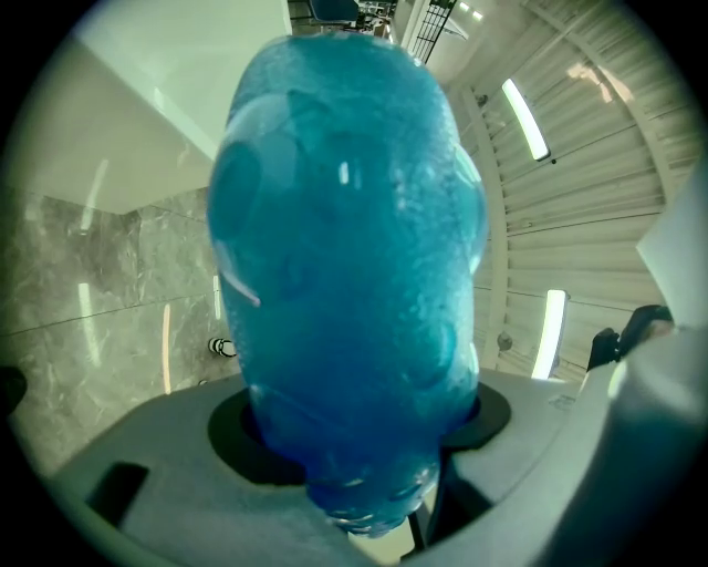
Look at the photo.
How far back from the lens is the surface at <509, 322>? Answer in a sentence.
It's 167 centimeters away.

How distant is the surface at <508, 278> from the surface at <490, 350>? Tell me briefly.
98 centimeters or so.

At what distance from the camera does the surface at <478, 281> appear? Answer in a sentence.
I'd say 227 centimeters.

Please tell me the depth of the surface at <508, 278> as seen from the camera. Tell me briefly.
Roughly 173 centimeters from the viewpoint.

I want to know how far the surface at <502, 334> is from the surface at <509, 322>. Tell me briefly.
Around 20 centimeters.

